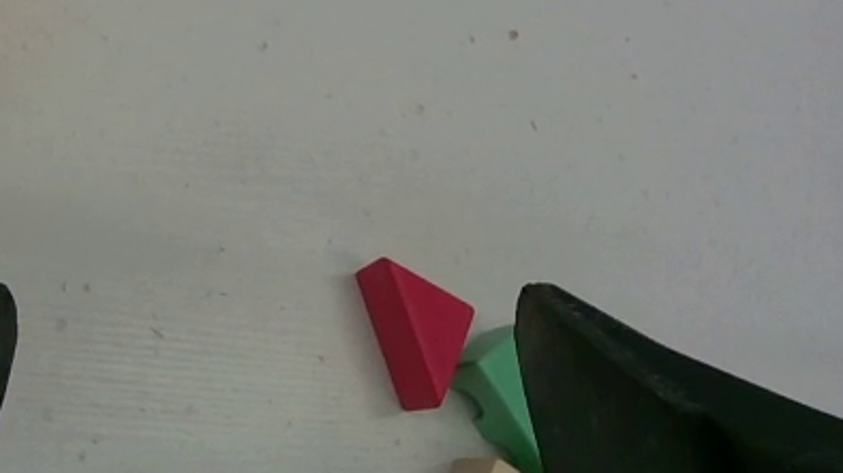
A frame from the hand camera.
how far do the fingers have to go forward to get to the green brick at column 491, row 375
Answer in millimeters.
81 mm
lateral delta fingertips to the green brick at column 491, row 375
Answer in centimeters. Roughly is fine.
8 cm to the right
